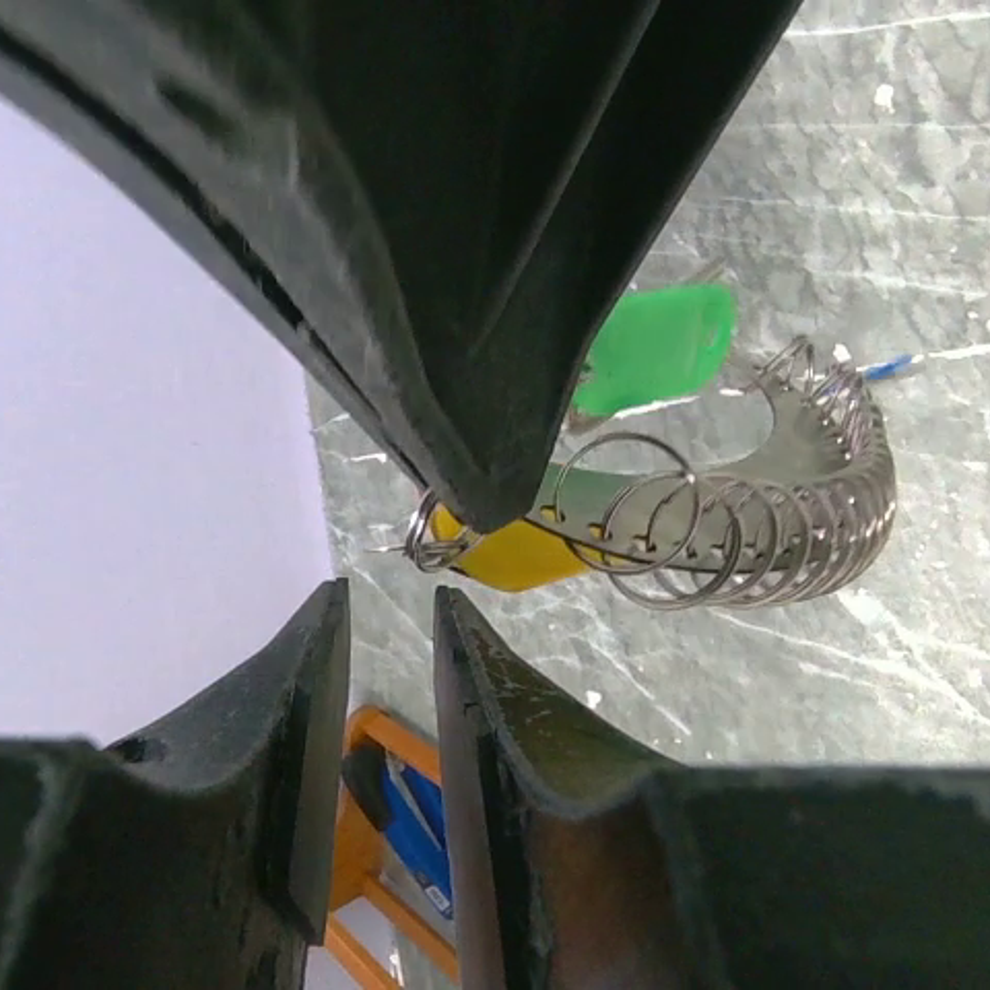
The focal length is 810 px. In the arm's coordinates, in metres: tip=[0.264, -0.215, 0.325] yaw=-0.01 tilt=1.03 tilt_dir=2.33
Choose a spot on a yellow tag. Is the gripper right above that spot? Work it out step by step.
Yellow tag: at (516, 557)
Spot straight below the gripper: (961, 445)
Offset right in the image ≈ 0.024 m (measured in the arm's xy plane; from this camera angle, the point appears left of the landing spot)
Offset up in the image ≈ 0.012 m (measured in the arm's xy plane; from this camera angle, the point appears below the landing spot)
Image right, in the arm's axes = (cos(yaw), sin(yaw)) = (cos(-0.01), sin(-0.01)) = (1.000, -0.010)
Image up, in the arm's axes = (-sin(yaw), cos(yaw)) = (0.010, 1.000)
Move = offset right * image right + offset up * image up = 0.024 * (1.000, -0.010) + 0.012 * (0.010, 1.000) = (0.024, 0.012) m
New position = tip + move = (0.264, -0.215) + (0.024, 0.012) = (0.288, -0.203) m
Distance to move = sqrt(0.024^2 + 0.012^2) = 0.027 m
Lined up (within 0.02 m)? 0.027 >= 0.02, so no
